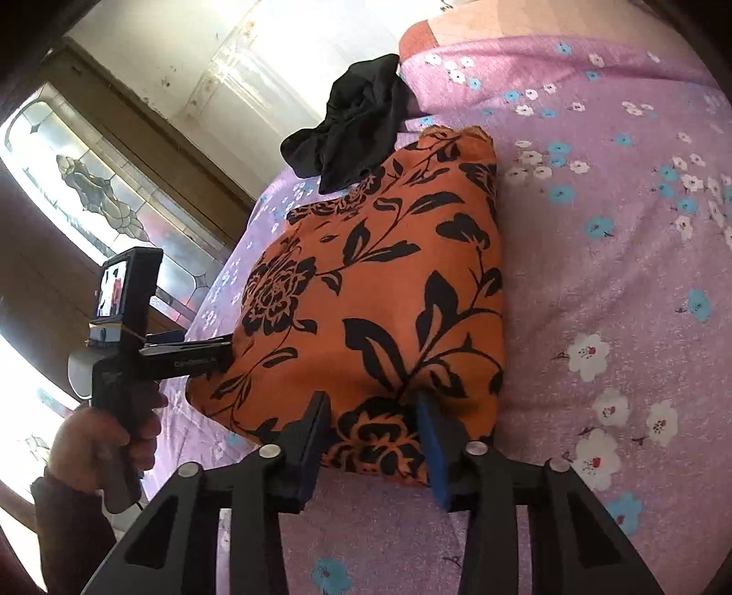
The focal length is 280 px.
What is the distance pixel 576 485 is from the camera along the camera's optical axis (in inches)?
2.08

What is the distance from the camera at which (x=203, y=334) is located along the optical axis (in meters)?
0.433

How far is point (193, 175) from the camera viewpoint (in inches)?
32.41

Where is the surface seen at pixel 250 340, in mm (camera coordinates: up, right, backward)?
(-14, -89, -194)

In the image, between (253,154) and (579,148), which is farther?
(253,154)

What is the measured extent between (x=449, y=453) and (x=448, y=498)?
1.5cm

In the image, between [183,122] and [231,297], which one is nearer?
[231,297]

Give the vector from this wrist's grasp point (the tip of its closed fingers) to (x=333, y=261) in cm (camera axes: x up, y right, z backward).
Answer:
(7.6, -2.5, -5.0)

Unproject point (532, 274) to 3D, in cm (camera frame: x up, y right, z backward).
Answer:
(2.8, 9.4, -14.2)

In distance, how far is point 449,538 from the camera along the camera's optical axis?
0.089 meters

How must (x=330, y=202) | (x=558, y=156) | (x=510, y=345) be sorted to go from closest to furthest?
(x=510, y=345) → (x=558, y=156) → (x=330, y=202)

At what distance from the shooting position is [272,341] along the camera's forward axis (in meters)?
0.173

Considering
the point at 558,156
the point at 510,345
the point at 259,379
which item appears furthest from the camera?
the point at 558,156

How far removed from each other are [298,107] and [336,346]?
942 millimetres

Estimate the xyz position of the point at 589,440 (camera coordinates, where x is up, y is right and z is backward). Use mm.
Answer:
(-49, 90, -82)

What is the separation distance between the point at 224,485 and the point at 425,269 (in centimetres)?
11.7

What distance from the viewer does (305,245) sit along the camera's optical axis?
222 mm

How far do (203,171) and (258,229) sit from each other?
25.09 inches

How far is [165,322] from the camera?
0.768 meters

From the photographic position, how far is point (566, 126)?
0.186 metres

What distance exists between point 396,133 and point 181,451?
0.540 metres

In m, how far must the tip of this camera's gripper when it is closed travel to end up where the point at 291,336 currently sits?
0.066

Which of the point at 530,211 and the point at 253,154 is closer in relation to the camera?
the point at 530,211

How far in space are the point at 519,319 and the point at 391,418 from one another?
84 mm

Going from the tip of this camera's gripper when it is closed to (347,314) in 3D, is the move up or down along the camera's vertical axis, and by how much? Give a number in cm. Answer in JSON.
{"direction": "up", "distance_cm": 4.0}

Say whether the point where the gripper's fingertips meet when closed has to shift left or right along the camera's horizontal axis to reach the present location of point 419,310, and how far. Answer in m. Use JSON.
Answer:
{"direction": "right", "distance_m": 0.020}

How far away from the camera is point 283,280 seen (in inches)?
8.22
